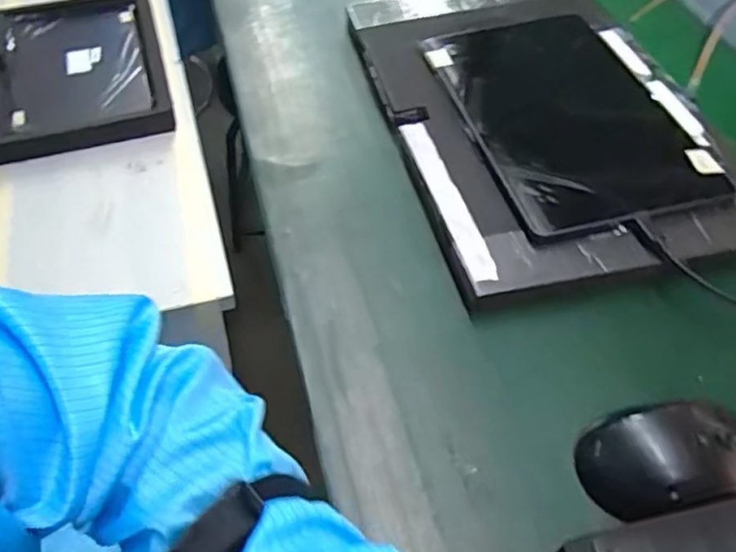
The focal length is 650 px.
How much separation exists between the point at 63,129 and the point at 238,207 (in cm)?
60.6

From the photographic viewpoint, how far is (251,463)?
1.080 feet

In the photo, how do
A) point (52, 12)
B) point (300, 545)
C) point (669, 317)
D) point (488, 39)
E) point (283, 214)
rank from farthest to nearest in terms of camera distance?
point (52, 12) → point (488, 39) → point (283, 214) → point (669, 317) → point (300, 545)

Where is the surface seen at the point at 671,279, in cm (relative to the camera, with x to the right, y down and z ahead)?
(21.4, -0.1, 49.3)

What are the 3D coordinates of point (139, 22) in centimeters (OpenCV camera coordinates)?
(-31.8, -35.4, 83.8)

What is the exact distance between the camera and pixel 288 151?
0.573m

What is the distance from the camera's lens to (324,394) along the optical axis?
44.7cm

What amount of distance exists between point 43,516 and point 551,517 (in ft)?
0.935

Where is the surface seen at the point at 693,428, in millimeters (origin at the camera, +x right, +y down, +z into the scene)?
(192, 88, 428)

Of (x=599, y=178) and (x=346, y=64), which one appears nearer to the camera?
(x=599, y=178)

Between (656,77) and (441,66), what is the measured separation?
189 millimetres

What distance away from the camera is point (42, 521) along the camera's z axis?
12.19 inches

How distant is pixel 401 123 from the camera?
1.868 ft

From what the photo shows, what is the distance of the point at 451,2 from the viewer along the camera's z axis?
677mm

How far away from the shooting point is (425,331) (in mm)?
481

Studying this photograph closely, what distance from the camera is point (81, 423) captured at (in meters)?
0.304

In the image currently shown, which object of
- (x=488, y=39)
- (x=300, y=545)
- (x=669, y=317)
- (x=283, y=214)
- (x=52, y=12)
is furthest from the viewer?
(x=52, y=12)

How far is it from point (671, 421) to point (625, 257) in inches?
4.81

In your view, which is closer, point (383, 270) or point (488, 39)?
point (383, 270)

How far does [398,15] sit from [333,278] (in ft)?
1.030

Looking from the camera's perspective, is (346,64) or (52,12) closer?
(346,64)

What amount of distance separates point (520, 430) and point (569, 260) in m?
0.130

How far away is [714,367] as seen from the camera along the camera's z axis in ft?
1.562
